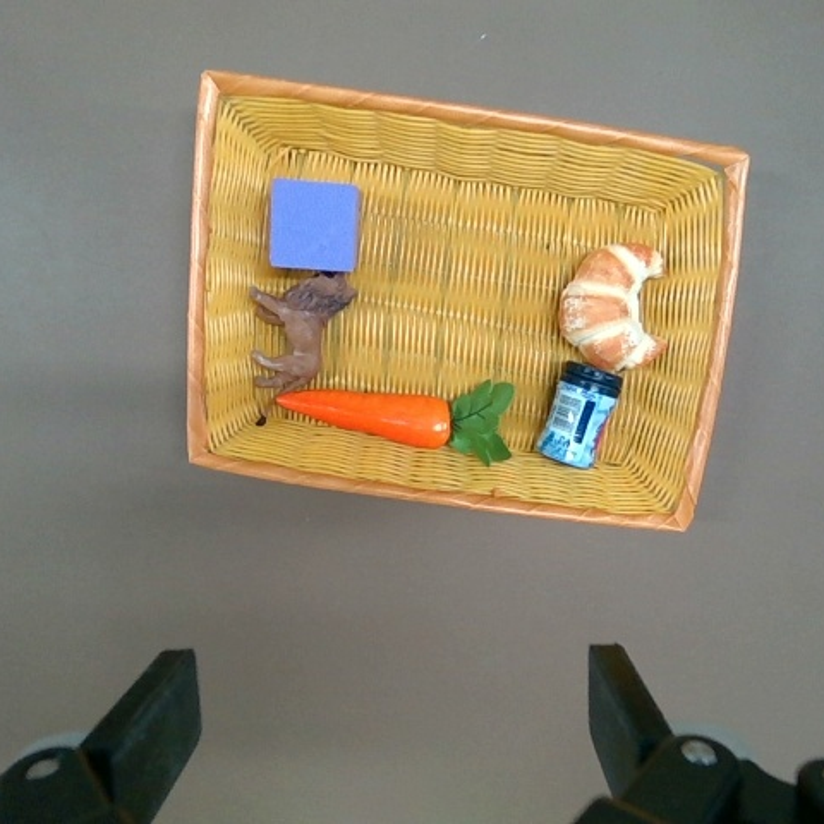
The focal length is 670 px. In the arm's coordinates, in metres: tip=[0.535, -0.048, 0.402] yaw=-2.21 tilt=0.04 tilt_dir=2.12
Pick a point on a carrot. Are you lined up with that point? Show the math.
Carrot: at (426, 421)
Spot straight below the gripper: (428, 418)
Gap right in the picture ~ -0.002 m
Gap up in the picture ~ -0.001 m
Picture right, in the arm's axes = (cos(yaw), sin(yaw)) = (cos(-2.21), sin(-2.21)) = (-0.597, -0.803)
Picture up, in the arm's axes = (-sin(yaw), cos(yaw)) = (0.803, -0.597)
Move = gap right * picture right + gap up * picture up = -0.002 * (-0.597, -0.803) + (-0.001) * (0.803, -0.597) = (0.000, 0.002) m
Target = tip + move = (0.535, -0.048) + (0.000, 0.002) = (0.535, -0.046) m
Distance to move = sqrt(0.000**2 + 0.002**2) = 0.002 m
Lined up (within 0.02 m)? 0.002 < 0.02, so yes
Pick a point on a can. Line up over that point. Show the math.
Can: at (586, 395)
Spot straight below the gripper: (428, 418)
Gap right in the picture ~ 0.121 m
Gap up in the picture ~ 0.019 m
Picture right, in the arm's axes = (cos(yaw), sin(yaw)) = (cos(-2.21), sin(-2.21)) = (-0.597, -0.803)
Picture up, in the arm's axes = (-sin(yaw), cos(yaw)) = (0.803, -0.597)
Move = gap right * picture right + gap up * picture up = 0.121 * (-0.597, -0.803) + 0.019 * (0.803, -0.597) = (-0.057, -0.109) m
Target = tip + move = (0.535, -0.048) + (-0.057, -0.109) = (0.478, -0.157) m
Distance to move = sqrt((-0.057)**2 + (-0.109)**2) = 0.123 m
Lined up before moving (within 0.02 m)? 0.123 >= 0.02, so no
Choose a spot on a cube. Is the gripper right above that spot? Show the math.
Cube: at (316, 215)
Spot straight below the gripper: (428, 418)
Gap right in the picture ~ -0.076 m
Gap up in the picture ~ 0.153 m
Picture right, in the arm's axes = (cos(yaw), sin(yaw)) = (cos(-2.21), sin(-2.21)) = (-0.597, -0.803)
Picture up, in the arm's axes = (-sin(yaw), cos(yaw)) = (0.803, -0.597)
Move = gap right * picture right + gap up * picture up = -0.076 * (-0.597, -0.803) + 0.153 * (0.803, -0.597) = (0.168, -0.030) m
Target = tip + move = (0.535, -0.048) + (0.168, -0.030) = (0.703, -0.078) m
Distance to move = sqrt(0.168**2 + (-0.030)**2) = 0.171 m
Lined up (within 0.02 m)? 0.171 >= 0.02, so no
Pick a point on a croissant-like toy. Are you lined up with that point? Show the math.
Croissant-like toy: at (598, 316)
Spot straight below the gripper: (428, 418)
Gap right in the picture ~ 0.129 m
Gap up in the picture ~ 0.080 m
Picture right, in the arm's axes = (cos(yaw), sin(yaw)) = (cos(-2.21), sin(-2.21)) = (-0.597, -0.803)
Picture up, in the arm's axes = (-sin(yaw), cos(yaw)) = (0.803, -0.597)
Move = gap right * picture right + gap up * picture up = 0.129 * (-0.597, -0.803) + 0.080 * (0.803, -0.597) = (-0.013, -0.151) m
Target = tip + move = (0.535, -0.048) + (-0.013, -0.151) = (0.522, -0.199) m
Distance to move = sqrt((-0.013)**2 + (-0.151)**2) = 0.152 m
Lined up (within 0.02 m)? 0.152 >= 0.02, so no
